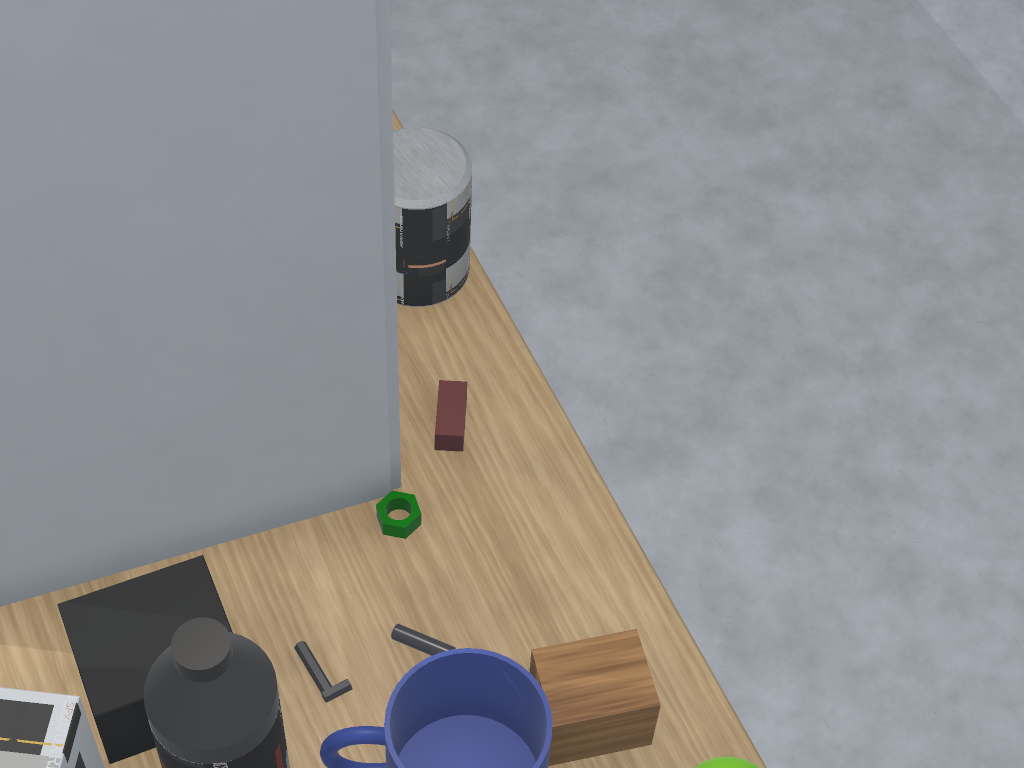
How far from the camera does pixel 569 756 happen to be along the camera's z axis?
1048mm

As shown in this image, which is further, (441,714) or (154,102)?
(441,714)

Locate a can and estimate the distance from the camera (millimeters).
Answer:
(431, 215), 1174 millimeters

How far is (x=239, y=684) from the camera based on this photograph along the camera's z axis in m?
0.924

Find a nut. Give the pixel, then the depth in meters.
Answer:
(398, 525), 1.131 meters

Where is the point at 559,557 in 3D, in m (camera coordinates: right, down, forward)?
(0.030, 0.110, 1.137)

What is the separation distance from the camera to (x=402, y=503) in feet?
3.765

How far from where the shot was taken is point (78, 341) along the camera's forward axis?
93.5 centimetres

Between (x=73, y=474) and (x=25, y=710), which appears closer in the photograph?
(x=25, y=710)

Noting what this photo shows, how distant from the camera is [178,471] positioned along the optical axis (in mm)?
1057

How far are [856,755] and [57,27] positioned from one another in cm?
119.5

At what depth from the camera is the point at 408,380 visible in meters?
1.216

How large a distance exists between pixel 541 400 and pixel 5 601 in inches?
14.56

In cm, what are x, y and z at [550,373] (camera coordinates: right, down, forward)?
(4.2, -1.2, 197.4)

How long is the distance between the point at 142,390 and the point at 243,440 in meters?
0.088

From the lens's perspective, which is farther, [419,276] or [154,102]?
[419,276]

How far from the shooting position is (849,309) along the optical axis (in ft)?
6.707

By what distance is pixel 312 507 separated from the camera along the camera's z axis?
3.736ft

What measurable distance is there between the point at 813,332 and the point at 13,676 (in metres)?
1.168
